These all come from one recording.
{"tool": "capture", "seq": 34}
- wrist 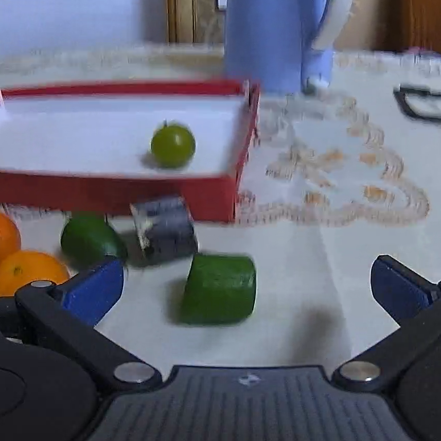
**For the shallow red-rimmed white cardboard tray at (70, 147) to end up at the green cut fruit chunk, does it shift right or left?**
right

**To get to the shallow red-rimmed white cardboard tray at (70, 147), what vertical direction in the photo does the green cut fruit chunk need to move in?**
up

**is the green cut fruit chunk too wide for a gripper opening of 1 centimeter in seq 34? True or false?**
true

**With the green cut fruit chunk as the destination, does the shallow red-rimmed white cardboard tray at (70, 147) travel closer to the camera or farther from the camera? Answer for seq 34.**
closer

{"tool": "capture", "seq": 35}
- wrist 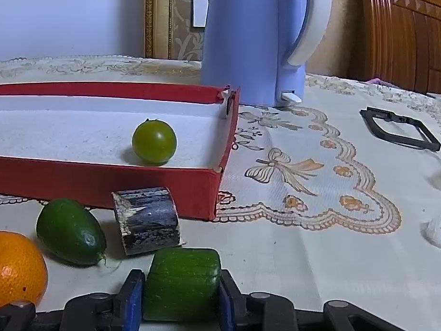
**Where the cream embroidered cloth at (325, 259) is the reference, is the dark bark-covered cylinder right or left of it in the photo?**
left

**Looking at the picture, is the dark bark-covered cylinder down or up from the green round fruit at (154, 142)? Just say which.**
down

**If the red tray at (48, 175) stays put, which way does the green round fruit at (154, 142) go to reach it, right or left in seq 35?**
left

